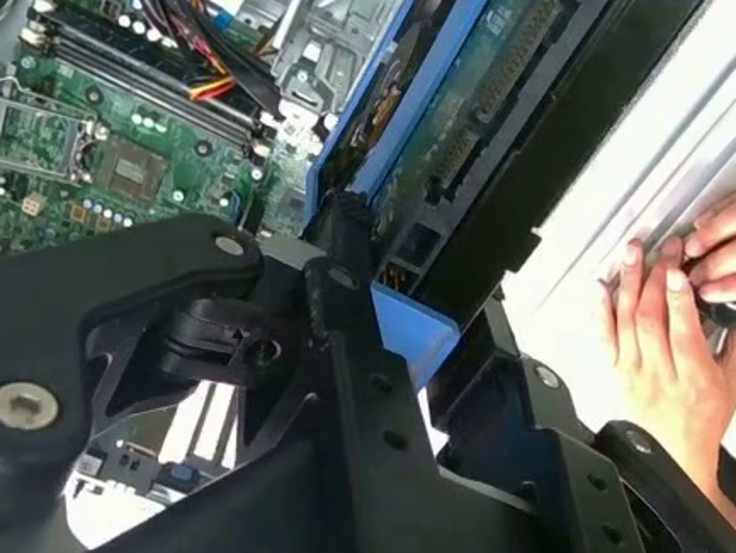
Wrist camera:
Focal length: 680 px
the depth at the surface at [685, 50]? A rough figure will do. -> 43 cm
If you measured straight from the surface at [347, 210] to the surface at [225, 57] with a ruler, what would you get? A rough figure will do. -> 24 cm
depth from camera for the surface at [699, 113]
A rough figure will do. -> 45 cm
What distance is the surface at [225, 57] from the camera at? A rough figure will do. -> 35 cm
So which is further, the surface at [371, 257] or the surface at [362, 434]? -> The surface at [371, 257]
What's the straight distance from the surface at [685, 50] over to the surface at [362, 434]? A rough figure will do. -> 44 cm
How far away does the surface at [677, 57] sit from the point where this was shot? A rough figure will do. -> 43 cm
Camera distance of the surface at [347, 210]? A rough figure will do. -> 15 cm
